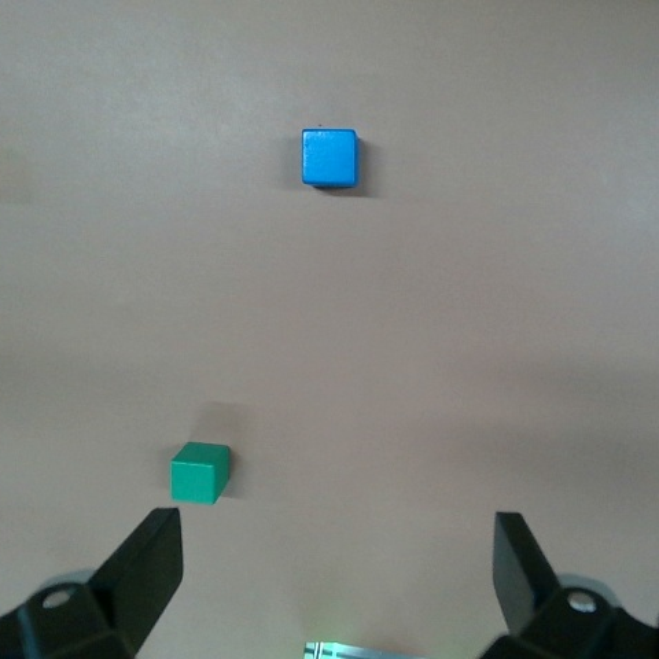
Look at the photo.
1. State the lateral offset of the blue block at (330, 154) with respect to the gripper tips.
Left 3.1 cm.
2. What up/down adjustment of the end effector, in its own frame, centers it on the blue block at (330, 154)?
Up 18.5 cm.
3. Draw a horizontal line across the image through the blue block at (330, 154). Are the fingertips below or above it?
Below.
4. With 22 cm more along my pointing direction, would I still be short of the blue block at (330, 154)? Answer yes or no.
Yes.
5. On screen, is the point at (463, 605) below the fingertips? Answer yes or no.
Yes.
